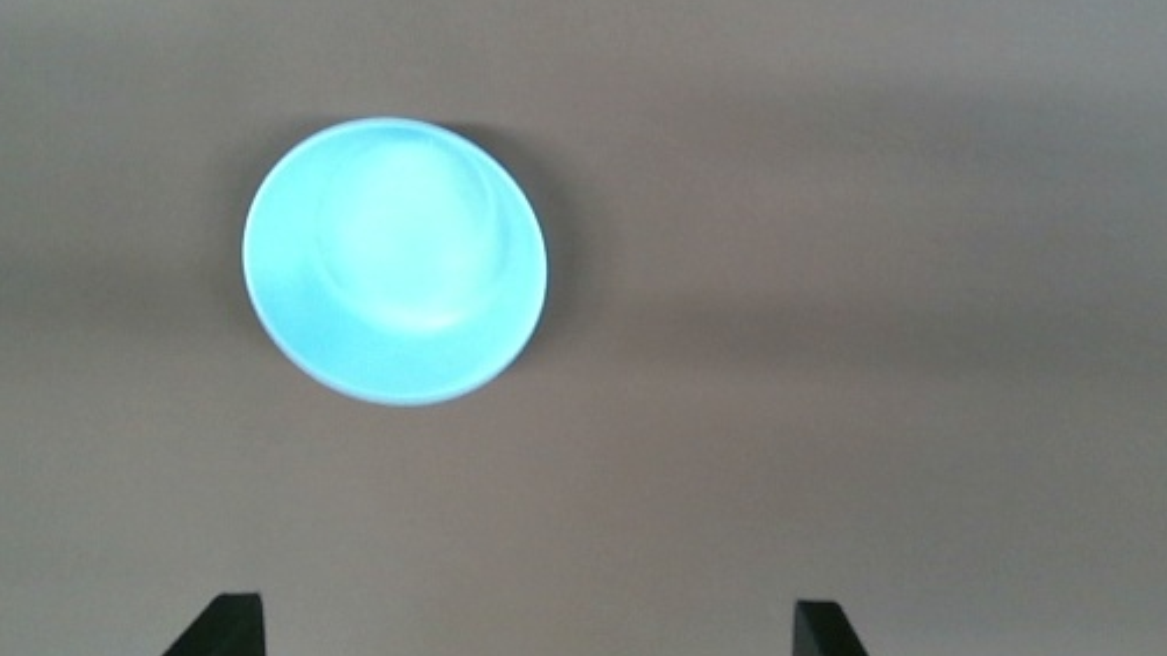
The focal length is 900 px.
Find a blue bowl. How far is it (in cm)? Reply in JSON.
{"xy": [396, 266], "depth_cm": 40.3}
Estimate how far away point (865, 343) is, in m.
0.429
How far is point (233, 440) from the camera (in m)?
0.434
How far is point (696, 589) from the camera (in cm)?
47.8
